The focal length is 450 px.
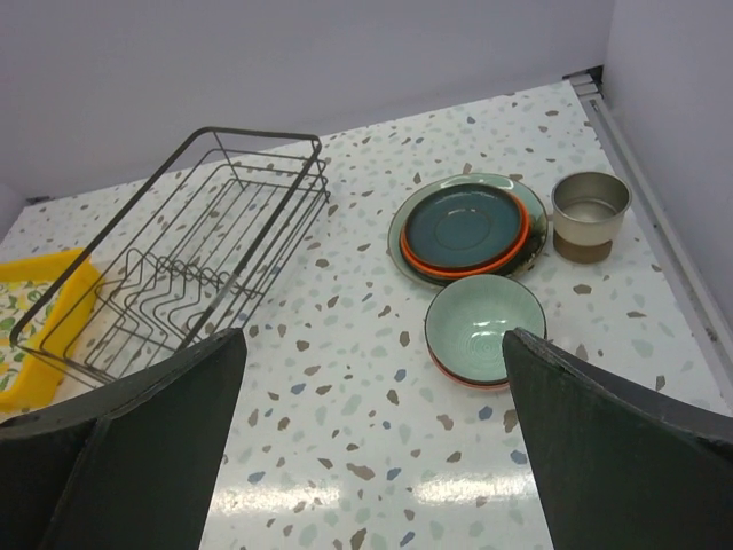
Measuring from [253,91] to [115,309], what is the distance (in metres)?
0.424

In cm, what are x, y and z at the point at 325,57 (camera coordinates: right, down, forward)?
(-8.0, -36.1, 72.1)

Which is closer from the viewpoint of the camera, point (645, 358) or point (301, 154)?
point (645, 358)

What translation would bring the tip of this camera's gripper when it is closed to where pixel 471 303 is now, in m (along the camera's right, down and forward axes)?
(0.099, 0.003, 0.310)

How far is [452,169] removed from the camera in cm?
67.2

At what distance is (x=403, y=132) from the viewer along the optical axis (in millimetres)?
756

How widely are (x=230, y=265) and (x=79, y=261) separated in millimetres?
203

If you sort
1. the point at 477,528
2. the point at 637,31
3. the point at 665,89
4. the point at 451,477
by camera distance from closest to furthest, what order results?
the point at 477,528
the point at 451,477
the point at 665,89
the point at 637,31

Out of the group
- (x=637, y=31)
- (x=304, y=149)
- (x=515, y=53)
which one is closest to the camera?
(x=637, y=31)

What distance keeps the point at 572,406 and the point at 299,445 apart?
43.0 centimetres

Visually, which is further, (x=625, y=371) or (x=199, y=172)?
(x=199, y=172)

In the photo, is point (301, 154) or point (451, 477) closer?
point (451, 477)

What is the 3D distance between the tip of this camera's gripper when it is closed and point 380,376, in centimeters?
36.5

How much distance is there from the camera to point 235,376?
0.461 ft

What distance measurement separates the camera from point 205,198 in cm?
79.2

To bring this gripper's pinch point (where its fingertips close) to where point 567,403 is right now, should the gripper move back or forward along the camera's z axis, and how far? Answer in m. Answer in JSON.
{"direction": "back", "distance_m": 0.051}

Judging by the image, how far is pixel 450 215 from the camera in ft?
1.837

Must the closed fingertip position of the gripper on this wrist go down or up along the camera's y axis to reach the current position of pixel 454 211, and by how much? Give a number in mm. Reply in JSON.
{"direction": "up", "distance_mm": 106}

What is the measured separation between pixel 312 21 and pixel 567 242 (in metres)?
0.500

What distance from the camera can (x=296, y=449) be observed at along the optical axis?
47.9cm

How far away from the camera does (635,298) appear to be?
48.0 cm

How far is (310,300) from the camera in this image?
0.594 meters

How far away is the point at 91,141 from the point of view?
85.0 centimetres

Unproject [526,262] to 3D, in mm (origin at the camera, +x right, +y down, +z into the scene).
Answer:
(172, -22, 513)

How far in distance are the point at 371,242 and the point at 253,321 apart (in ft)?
0.630

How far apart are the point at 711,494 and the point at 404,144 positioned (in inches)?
28.46

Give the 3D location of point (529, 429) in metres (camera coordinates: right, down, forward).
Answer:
(0.042, 0.040, 0.123)
